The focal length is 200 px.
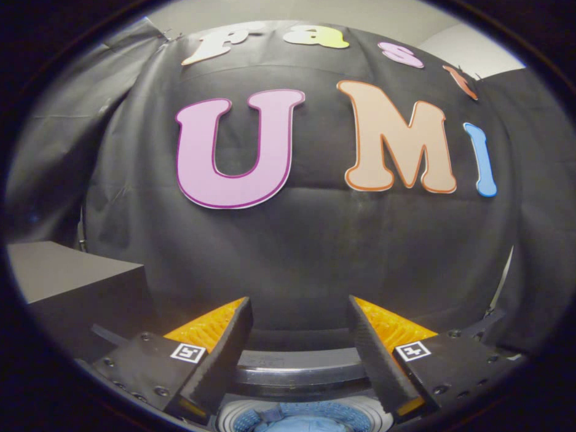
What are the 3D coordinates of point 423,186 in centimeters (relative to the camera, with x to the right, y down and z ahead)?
(24.2, -6.4, 30.0)

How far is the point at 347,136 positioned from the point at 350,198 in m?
0.12

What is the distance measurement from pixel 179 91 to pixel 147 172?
0.23m

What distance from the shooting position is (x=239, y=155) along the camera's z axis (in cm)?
31.1

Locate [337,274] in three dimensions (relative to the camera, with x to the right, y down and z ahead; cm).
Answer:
(7.8, 10.8, 30.1)

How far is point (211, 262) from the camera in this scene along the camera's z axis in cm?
30.8

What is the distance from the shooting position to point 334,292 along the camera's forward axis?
302mm

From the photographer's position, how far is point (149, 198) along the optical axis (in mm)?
316

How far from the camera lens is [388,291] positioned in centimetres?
30.0

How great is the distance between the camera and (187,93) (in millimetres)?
321

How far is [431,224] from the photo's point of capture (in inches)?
11.78

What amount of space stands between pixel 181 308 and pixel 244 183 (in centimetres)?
29.3

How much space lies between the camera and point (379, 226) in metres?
0.30

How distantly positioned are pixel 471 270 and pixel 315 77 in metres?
0.59

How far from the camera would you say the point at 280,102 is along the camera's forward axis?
1.008ft

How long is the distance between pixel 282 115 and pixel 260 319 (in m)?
0.40

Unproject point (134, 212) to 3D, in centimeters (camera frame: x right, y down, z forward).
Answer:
(-30.8, -1.2, 31.6)

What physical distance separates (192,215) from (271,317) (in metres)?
0.24
